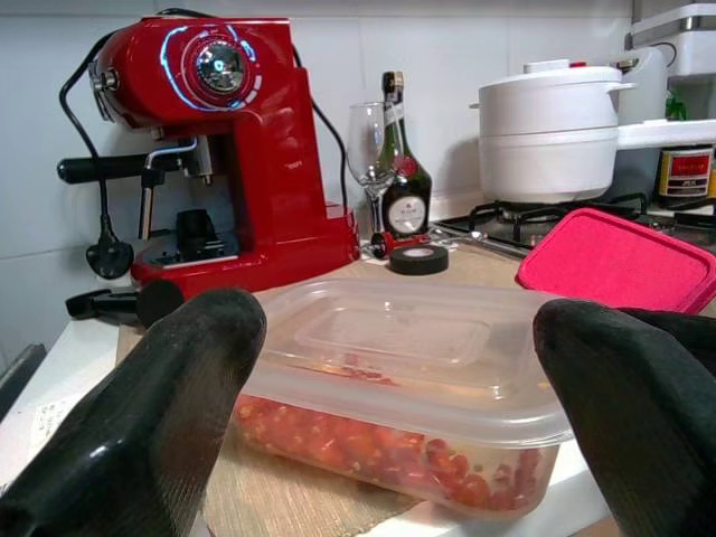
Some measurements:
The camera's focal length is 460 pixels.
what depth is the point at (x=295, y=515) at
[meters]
about 0.195 meters
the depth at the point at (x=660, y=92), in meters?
about 0.740 meters
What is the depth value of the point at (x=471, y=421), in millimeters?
about 156 millimeters
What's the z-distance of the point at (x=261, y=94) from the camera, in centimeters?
about 48.2 centimeters
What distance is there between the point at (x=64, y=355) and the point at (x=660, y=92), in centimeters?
about 90.6 centimeters
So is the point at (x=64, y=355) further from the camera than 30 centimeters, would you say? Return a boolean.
true
